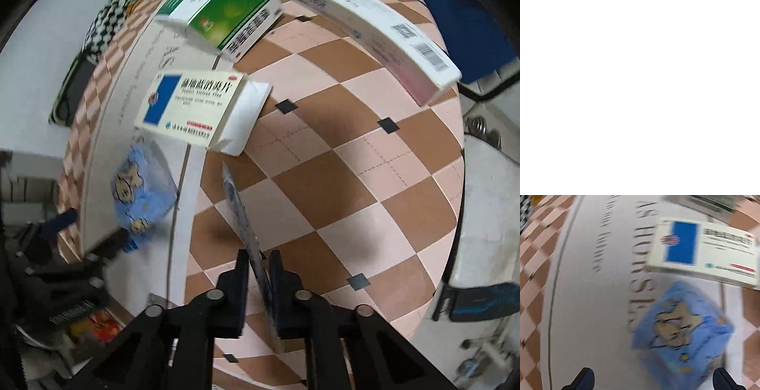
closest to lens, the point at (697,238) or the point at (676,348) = point at (676,348)
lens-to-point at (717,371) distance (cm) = 9
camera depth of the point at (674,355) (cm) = 14
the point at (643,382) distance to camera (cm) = 14
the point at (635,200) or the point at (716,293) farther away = point at (635,200)
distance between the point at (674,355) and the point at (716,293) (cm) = 8
